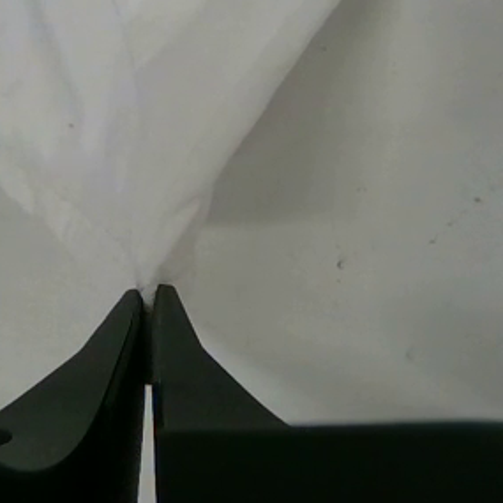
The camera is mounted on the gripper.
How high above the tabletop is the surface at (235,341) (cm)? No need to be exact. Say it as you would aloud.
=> zero centimetres
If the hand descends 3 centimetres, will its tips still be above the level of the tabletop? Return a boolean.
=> true
